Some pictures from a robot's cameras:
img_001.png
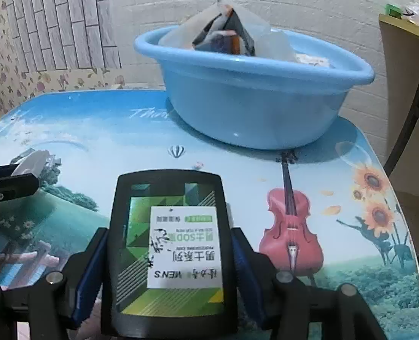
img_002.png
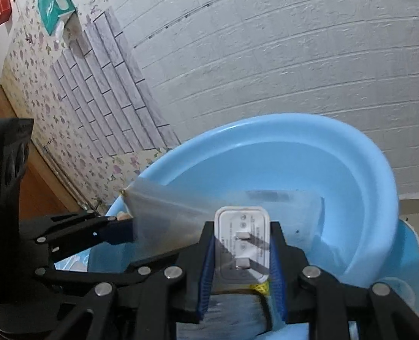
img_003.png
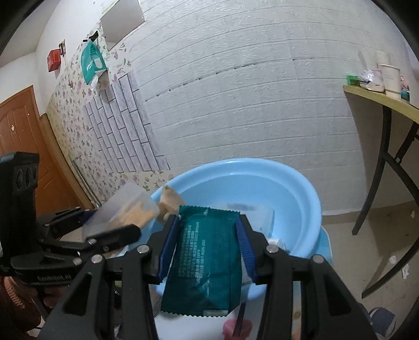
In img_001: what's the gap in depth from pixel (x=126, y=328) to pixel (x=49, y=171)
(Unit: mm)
112
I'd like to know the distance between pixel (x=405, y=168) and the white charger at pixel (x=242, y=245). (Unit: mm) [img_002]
726
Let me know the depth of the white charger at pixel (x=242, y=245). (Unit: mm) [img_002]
105
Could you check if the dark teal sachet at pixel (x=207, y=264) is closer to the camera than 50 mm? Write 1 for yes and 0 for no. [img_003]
0
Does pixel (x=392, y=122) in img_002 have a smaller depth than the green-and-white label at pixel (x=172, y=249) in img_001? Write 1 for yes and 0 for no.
0
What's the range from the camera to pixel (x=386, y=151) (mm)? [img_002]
536
